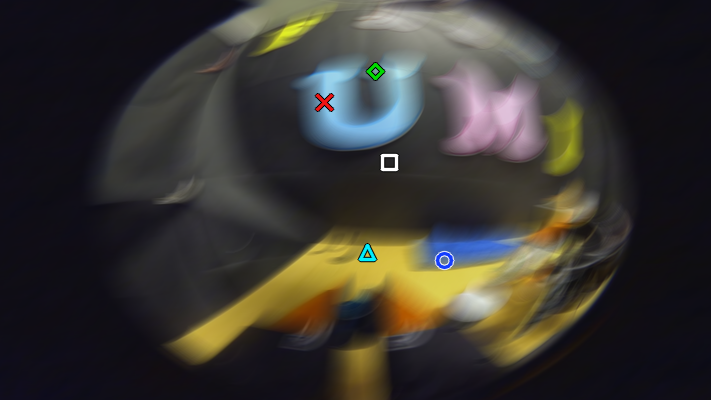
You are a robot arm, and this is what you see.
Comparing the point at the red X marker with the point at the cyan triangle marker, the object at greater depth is the point at the cyan triangle marker.
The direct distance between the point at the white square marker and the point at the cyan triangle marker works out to 306 millimeters.
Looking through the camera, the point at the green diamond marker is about 365 millimeters away.
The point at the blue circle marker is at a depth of 379 millimeters.
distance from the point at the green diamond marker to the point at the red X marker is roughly 183 millimeters
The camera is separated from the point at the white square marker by 460 millimeters.
